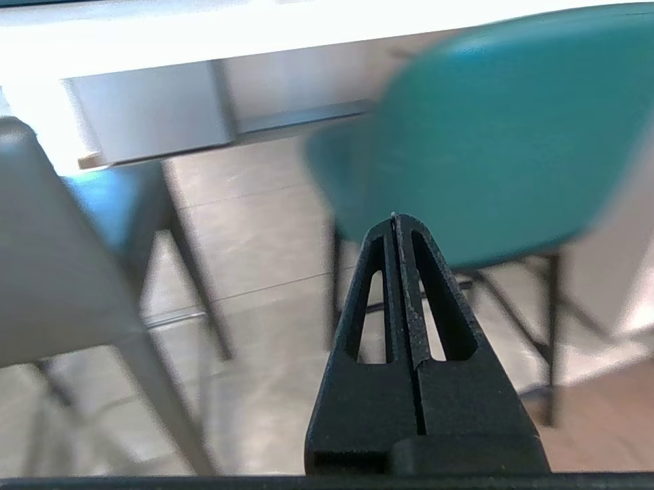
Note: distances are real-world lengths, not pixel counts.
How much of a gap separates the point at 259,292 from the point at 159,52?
102.8 cm

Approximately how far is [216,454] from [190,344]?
35.1 centimetres

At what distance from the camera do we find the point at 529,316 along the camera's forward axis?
1197 mm

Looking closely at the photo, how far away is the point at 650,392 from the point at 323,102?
1949mm

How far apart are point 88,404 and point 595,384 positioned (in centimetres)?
123.6

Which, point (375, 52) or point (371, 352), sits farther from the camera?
point (375, 52)

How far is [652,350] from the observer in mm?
1067

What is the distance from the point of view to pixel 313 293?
136.4 centimetres

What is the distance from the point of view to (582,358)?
1069 millimetres

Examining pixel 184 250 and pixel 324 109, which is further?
pixel 324 109

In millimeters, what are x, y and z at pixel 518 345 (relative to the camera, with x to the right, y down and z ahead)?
(506, 267, 1125)

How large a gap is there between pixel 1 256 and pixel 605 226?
3.485 feet

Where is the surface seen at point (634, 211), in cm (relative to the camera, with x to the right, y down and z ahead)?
(63.4, -6.8, 85.7)

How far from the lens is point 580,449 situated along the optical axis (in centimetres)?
89.4

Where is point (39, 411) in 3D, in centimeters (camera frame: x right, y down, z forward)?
(-69.9, 40.8, 112.0)

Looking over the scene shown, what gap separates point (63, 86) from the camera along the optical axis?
1948 mm

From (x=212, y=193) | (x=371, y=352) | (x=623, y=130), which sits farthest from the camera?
(x=212, y=193)

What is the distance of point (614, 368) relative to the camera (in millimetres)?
1037

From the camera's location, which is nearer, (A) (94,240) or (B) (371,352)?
(A) (94,240)

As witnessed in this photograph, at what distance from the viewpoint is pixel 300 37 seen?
16.99 inches

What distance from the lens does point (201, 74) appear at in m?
2.07

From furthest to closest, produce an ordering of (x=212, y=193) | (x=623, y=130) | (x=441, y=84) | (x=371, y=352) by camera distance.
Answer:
1. (x=212, y=193)
2. (x=371, y=352)
3. (x=623, y=130)
4. (x=441, y=84)

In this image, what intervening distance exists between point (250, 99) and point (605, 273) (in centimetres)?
185.1
